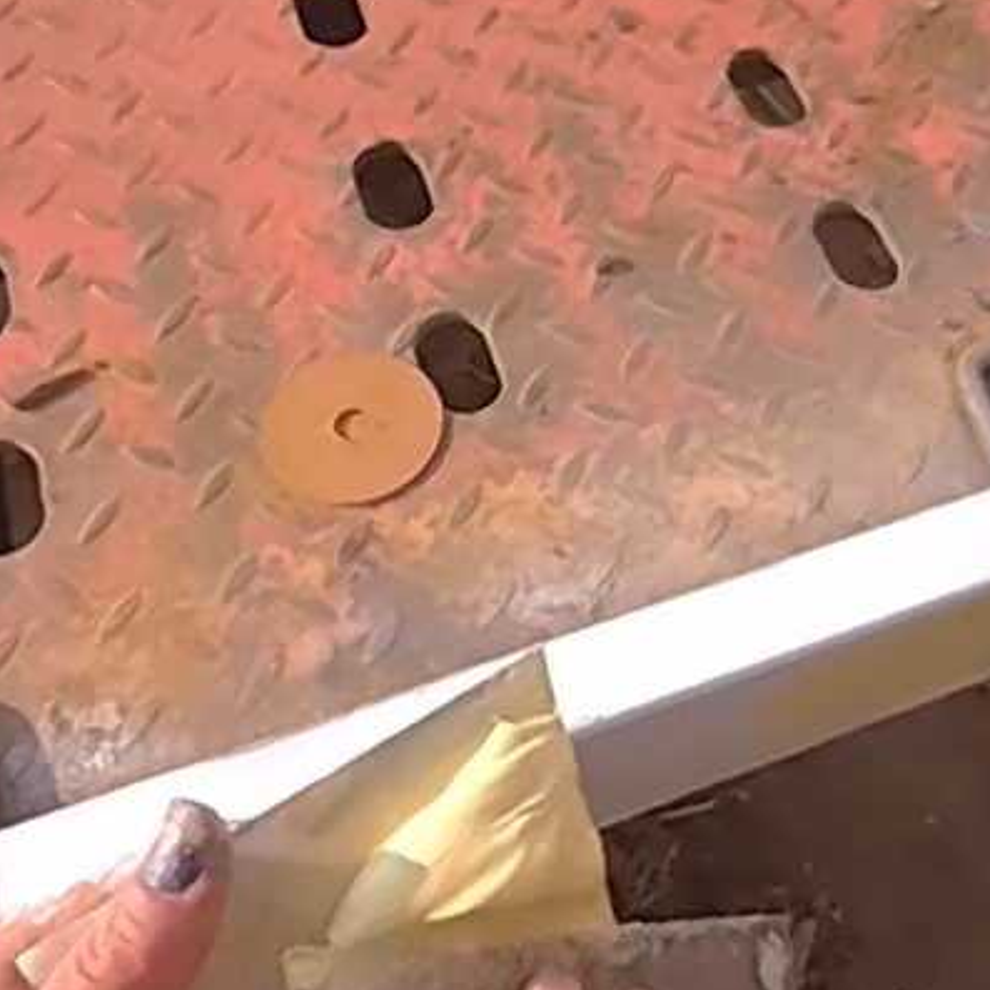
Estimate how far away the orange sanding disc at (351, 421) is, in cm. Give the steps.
Endpoints: (259, 430), (446, 430)
Physical size ~ 8.1 cm
Size in the image = 446 - 259 = 187 px
Focal length ~ 1390 px
Distance from the camera = focal length * physical size / size in the image = 1390 * 8.1 / 187 = 60.2 cm
